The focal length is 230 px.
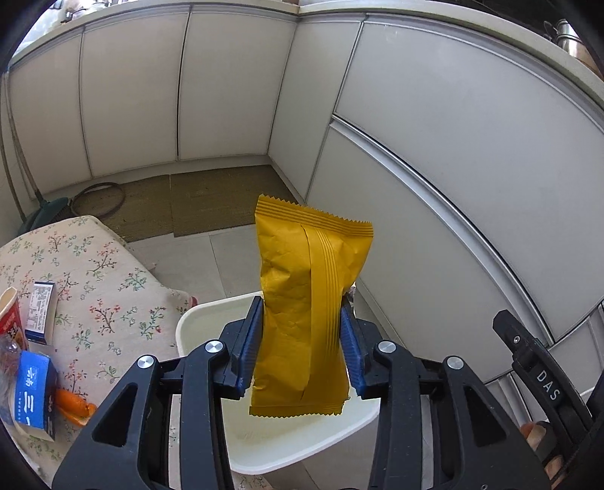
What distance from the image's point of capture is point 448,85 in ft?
0.900

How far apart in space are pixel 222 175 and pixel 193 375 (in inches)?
39.24

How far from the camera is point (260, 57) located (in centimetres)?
64.1

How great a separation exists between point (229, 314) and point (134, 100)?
0.813 metres

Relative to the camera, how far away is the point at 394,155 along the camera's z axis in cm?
43.0

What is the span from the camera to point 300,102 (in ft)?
2.256

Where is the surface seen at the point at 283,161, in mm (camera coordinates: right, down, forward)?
(-74, -335, 879)

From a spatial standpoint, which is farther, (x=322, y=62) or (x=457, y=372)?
(x=322, y=62)

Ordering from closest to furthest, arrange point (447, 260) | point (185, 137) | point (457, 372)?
1. point (457, 372)
2. point (447, 260)
3. point (185, 137)

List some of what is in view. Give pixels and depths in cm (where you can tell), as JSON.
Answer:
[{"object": "yellow snack wrapper", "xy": [308, 302], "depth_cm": 11.1}, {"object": "small carton", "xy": [40, 313]}, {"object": "orange scrap", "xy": [74, 403]}, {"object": "red cup", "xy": [10, 320]}, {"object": "blue box", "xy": [32, 396]}, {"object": "white trash bin", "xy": [189, 324], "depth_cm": 26.2}]

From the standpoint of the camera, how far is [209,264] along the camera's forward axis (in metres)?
0.635

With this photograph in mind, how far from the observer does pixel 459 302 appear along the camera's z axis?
0.351m

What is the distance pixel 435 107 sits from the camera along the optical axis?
1.037 ft

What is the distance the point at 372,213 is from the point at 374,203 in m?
0.024

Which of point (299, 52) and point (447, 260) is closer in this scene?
point (447, 260)

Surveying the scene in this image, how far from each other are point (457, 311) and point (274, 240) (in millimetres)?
409

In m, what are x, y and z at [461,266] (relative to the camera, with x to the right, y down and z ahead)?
(0.281, 0.035, 0.342)

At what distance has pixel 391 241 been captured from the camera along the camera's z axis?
0.488 metres
